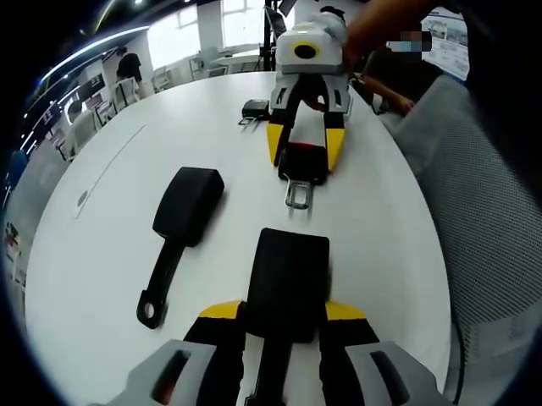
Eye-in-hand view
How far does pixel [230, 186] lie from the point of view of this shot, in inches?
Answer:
Around 7 inches
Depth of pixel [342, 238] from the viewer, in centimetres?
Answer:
Around 15 centimetres
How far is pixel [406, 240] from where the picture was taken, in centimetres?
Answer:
Around 15 centimetres
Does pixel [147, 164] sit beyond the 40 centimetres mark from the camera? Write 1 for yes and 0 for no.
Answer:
0
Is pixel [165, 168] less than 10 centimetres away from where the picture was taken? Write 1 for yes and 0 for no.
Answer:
0
